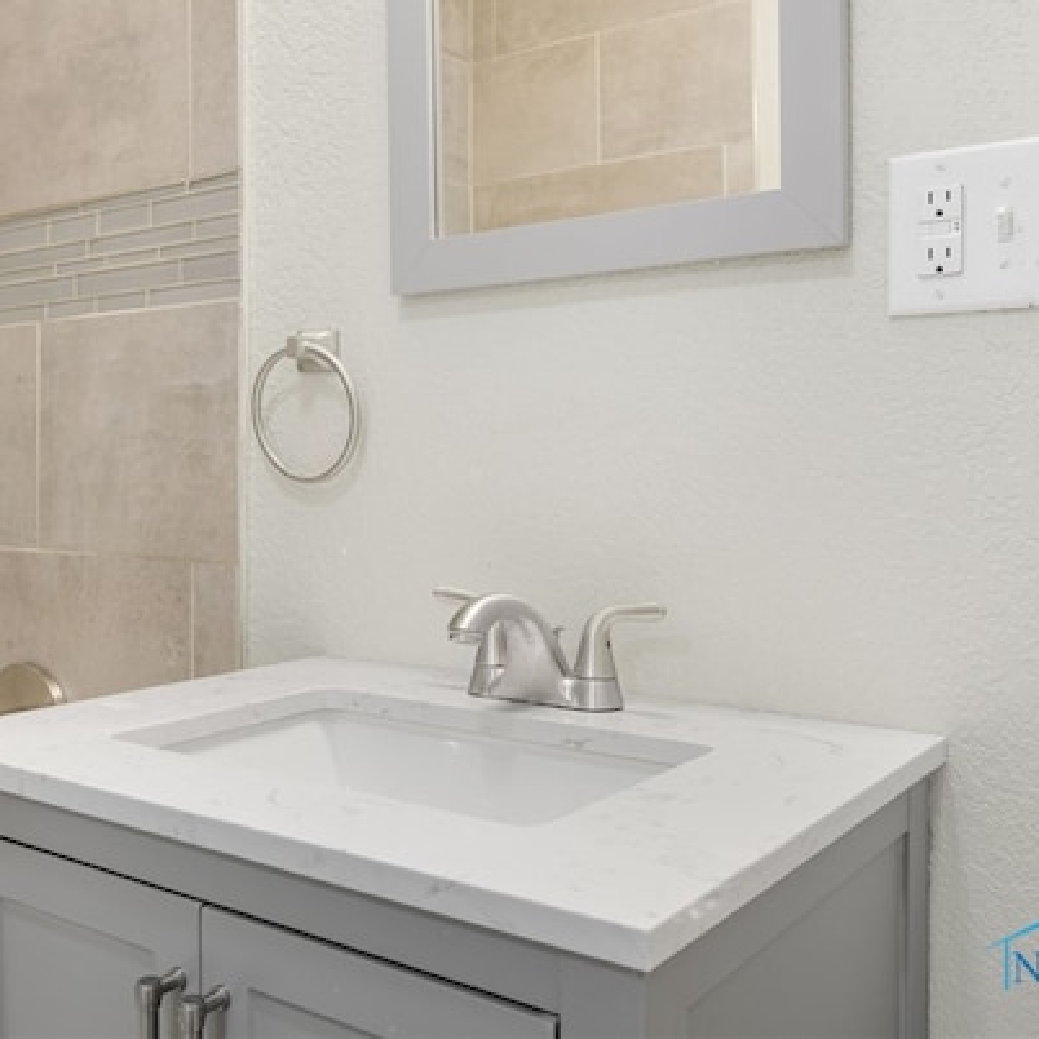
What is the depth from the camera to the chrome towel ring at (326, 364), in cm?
144.3
